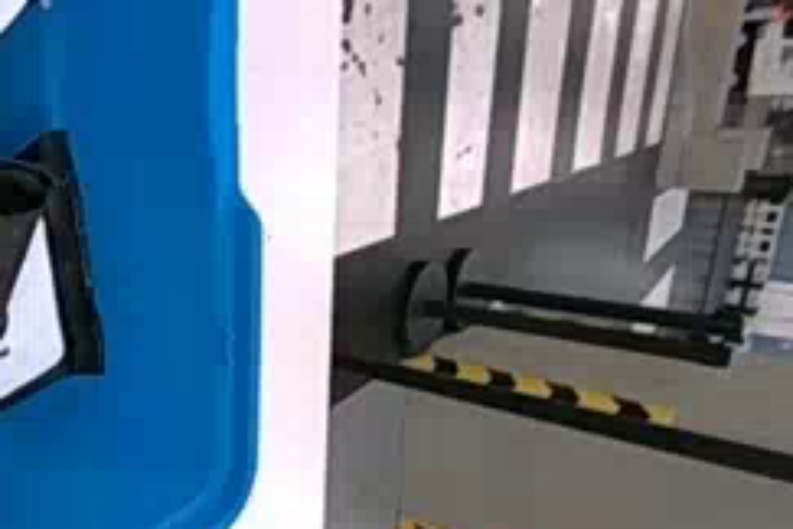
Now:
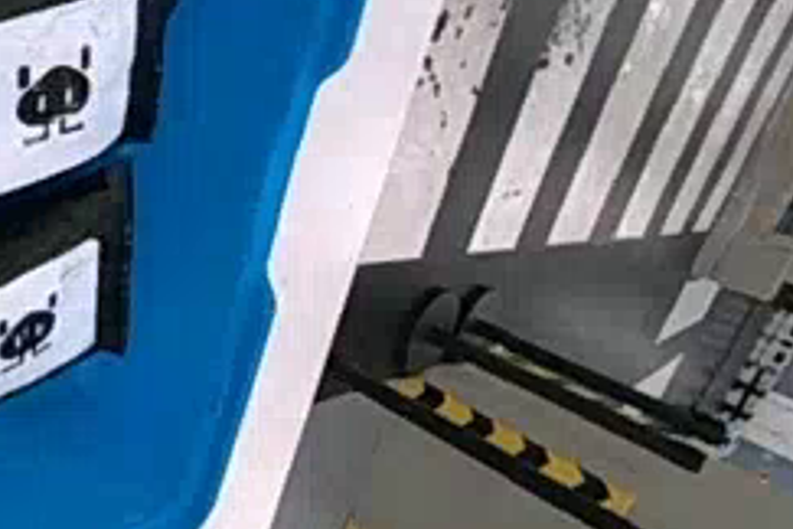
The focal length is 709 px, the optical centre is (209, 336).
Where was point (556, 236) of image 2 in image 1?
[518, 183]
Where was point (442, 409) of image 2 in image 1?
[460, 375]
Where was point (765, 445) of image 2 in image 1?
[780, 334]
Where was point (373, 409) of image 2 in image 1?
[392, 392]
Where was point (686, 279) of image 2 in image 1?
[654, 193]
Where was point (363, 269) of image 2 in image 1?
[341, 260]
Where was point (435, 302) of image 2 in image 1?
[421, 276]
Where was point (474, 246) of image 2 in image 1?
[443, 211]
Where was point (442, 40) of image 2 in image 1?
[354, 20]
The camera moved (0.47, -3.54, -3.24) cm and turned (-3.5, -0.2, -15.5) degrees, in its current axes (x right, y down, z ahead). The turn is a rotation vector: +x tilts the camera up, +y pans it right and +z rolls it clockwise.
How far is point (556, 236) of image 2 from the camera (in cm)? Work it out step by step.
Same point in image 1: (518, 183)
Lens distortion: small
With the camera's turn undone = (518, 183) rotated by (3.5, 0.2, 15.5) degrees = (560, 228)
Disparity in y = 228 - 236 = -8 px, too small to triangulate
Estimated depth ≈ 299.1 cm
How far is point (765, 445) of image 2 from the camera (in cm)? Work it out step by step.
Same point in image 1: (780, 334)
Lens distortion: small
With the camera's turn undone = (780, 334) rotated by (3.5, 0.2, 15.5) degrees = (767, 444)
Disparity in x = 767 - 765 = 2 px, too small to triangulate
Estimated depth ≈ 994.9 cm
